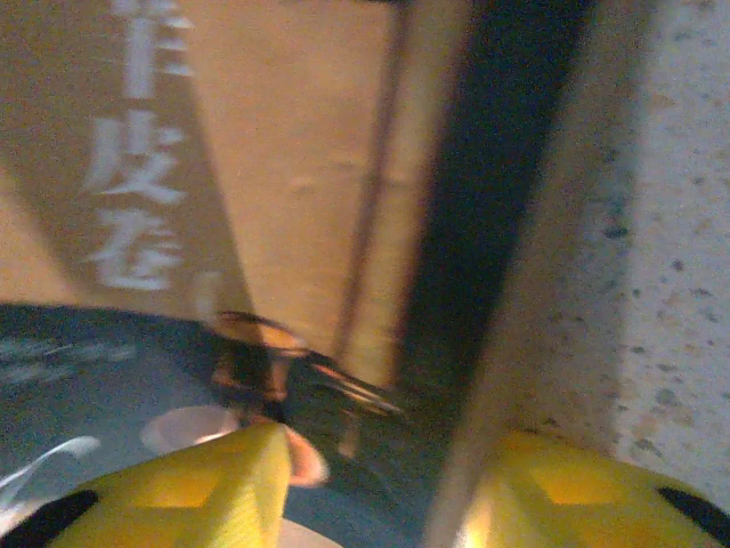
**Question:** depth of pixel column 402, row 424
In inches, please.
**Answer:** 3.4in.

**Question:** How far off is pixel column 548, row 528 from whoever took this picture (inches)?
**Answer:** 2.2in.

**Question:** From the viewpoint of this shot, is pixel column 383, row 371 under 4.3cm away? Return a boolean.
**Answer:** False

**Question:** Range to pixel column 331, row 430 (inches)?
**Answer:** 3.7in.

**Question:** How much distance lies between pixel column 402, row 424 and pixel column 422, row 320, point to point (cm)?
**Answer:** 2.3cm.

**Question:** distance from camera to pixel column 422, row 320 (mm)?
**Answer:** 79mm.

